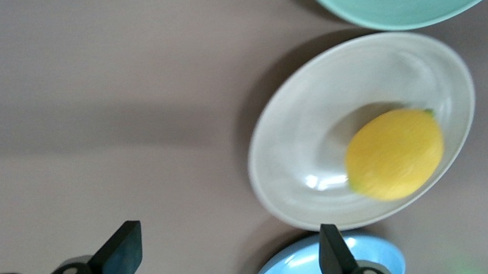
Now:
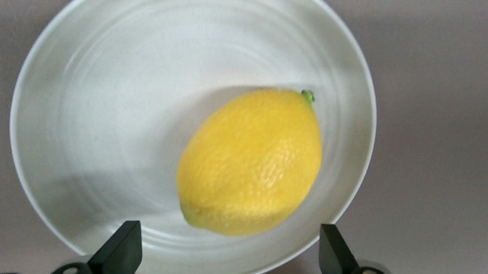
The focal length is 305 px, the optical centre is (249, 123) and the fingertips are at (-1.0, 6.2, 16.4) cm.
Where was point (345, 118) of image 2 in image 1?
[446, 124]
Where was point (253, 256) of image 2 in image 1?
[364, 211]
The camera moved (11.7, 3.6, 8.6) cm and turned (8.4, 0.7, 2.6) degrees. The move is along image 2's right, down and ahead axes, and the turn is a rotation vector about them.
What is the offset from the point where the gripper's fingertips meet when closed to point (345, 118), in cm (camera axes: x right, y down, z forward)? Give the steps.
Same point in image 1: (446, 124)
Lens distortion: small
With the camera's turn undone = (446, 124) rotated by (-8.4, -0.7, -2.6) degrees = (443, 160)
Disparity in x = 443 - 345 = 98 px
Pixels from centre = 443 - 249 = 194 px
Depth = (focal length * move right - pixels from centre * move ahead) / disparity = (305 * 11.7 - 194 * 8.6) / 98 = (3568.5 - 1668.4) / 98 = 1900.1 / 98 = 19.4 cm
Right of the camera = (x - centre x) * depth / focal length = (345 - 249) * 19.4 / 305 = 6.1 cm
Down from the camera = (y - centre y) * depth / focal length = (118 - 123) * 19.4 / 305 = -0.3 cm
Offset = (right, down, depth) - fingertips = (6.1, -0.3, 19.4) - (-1.0, 6.2, 16.4) = (7.1, -6.5, 3.0) cm
Between the fingers? no
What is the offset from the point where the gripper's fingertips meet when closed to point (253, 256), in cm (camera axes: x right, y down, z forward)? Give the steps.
Same point in image 1: (364, 211)
Lens distortion: small
With the camera's turn undone = (364, 211) rotated by (-8.4, -0.7, -2.6) degrees = (371, 256)
Disparity in x = 371 - 253 = 118 px
Pixels from centre = 371 - 249 = 122 px
Depth = (focal length * move right - pixels from centre * move ahead) / disparity = (305 * 11.7 - 122 * 8.6) / 118 = (3568.5 - 1049.2) / 118 = 2519.3 / 118 = 21.4 cm
Right of the camera = (x - centre x) * depth / focal length = (253 - 249) * 21.4 / 305 = 0.3 cm
Down from the camera = (y - centre y) * depth / focal length = (256 - 123) * 21.4 / 305 = 9.3 cm
Offset = (right, down, depth) - fingertips = (0.3, 9.3, 21.4) - (-1.0, 6.2, 16.4) = (1.3, 3.1, 5.0) cm
Between the fingers? no
